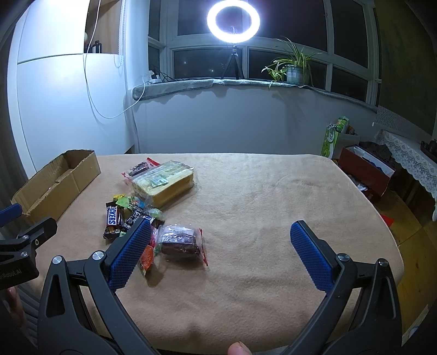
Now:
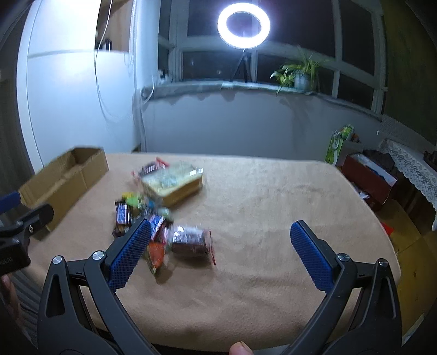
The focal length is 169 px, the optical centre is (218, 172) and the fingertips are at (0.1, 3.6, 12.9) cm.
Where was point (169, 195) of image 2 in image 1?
[159, 194]
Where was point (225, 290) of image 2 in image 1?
[218, 292]
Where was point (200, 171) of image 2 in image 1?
[191, 169]
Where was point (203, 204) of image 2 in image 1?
[194, 202]
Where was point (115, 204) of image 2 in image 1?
[106, 206]
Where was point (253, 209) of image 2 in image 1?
[247, 206]
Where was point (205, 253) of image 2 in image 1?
[196, 253]
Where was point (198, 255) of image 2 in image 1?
[188, 256]
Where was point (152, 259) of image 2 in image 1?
[142, 261]
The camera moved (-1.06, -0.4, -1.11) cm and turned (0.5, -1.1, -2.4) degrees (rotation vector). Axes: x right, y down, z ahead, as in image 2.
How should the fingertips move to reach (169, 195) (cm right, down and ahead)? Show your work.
Same point in image 1: (159, 194)
Lens distortion: small
Corrected for the turn = (159, 194) rotated by (-0.5, 1.1, 2.4) degrees = (162, 193)
Shift in x = 162 - 169 = -7 px, too small to triangulate
Depth by eye ≈ 28.4 cm
Right of the camera ≈ -8.6 cm
Down from the camera ≈ 3.9 cm
Offset = (right, down, depth) - fingertips = (-8.6, 3.9, 28.4) - (0.1, 3.6, 12.9) = (-8.7, 0.3, 15.5) cm
Between the fingers? no
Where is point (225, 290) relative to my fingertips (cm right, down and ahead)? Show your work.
Same point in image 1: (218, 292)
Lens distortion: too large to triangulate
Depth by eye ≈ 16.4 cm
Right of the camera ≈ 0.8 cm
Down from the camera ≈ 14.1 cm
Offset = (right, down, depth) - fingertips = (0.8, 14.1, 16.4) - (0.1, 3.6, 12.9) = (0.7, 10.5, 3.5) cm
Between the fingers? no
